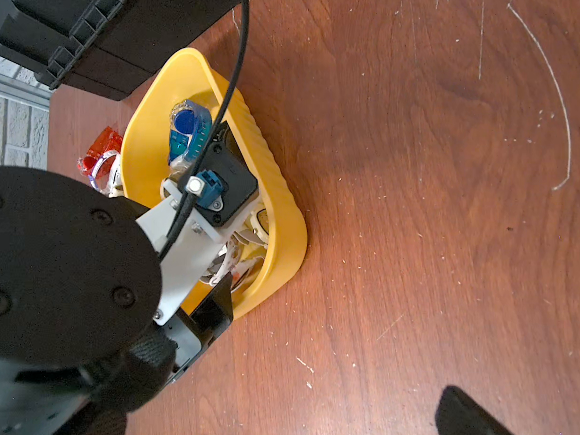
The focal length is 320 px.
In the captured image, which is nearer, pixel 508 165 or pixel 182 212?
pixel 182 212

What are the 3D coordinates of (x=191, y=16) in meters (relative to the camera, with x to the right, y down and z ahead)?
(-0.114, -0.215, 0.371)

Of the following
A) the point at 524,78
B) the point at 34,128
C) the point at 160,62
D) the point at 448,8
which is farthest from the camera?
the point at 34,128

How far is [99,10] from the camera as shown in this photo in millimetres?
331

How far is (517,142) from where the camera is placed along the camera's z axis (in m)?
0.198

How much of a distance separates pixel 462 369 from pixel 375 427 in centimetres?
7.5

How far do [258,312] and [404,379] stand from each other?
0.140m

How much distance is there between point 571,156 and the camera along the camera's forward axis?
18.2 cm

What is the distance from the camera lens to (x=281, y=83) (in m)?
0.312

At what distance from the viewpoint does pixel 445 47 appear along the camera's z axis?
8.93 inches

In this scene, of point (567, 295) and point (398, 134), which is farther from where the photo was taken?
point (398, 134)

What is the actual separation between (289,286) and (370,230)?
0.288ft

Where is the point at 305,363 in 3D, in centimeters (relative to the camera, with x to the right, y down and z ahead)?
(1.3, 11.6, 26.6)

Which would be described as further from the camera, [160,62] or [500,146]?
[160,62]

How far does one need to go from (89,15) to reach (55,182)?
0.335 metres

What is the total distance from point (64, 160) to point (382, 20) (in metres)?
0.655

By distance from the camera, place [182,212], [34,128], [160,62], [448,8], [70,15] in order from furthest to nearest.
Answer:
[34,128] → [160,62] → [70,15] → [448,8] → [182,212]

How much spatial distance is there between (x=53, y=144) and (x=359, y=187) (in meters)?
0.728

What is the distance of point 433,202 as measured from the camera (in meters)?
0.221

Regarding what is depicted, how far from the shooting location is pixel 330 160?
10.64 inches

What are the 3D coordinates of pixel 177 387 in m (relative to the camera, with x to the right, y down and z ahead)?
(-0.131, 0.186, 0.363)

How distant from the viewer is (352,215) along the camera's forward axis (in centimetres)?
25.4

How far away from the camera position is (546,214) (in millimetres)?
186
